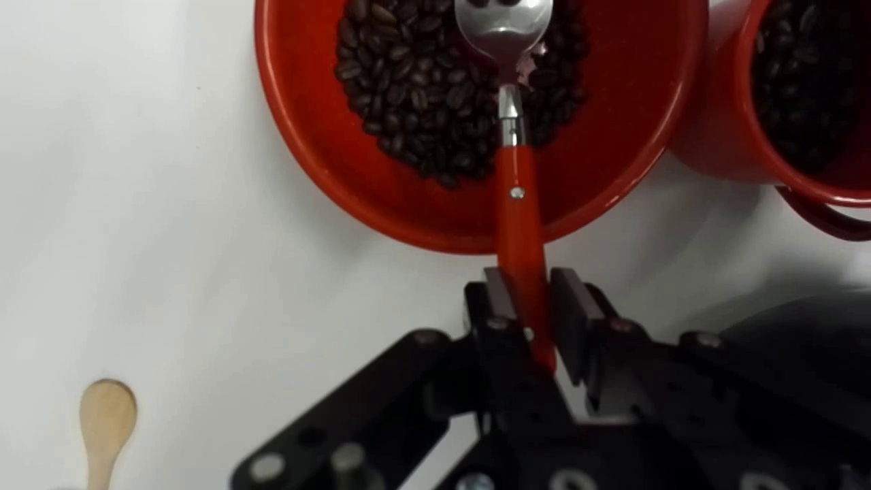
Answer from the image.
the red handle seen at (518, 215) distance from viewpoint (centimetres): 17.2
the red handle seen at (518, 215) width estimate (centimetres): 1.6
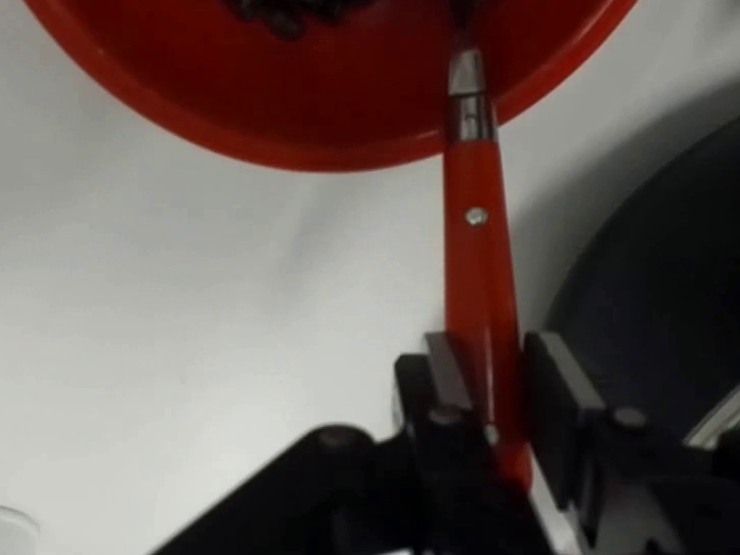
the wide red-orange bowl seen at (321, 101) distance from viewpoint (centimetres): 21.0
